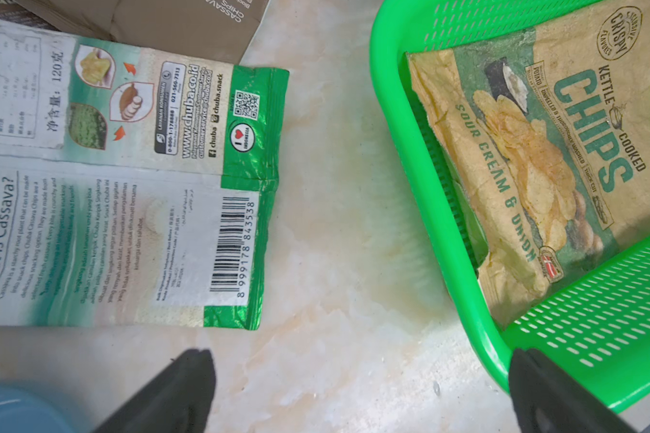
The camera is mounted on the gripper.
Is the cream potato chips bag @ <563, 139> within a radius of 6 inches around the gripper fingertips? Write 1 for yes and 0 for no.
0

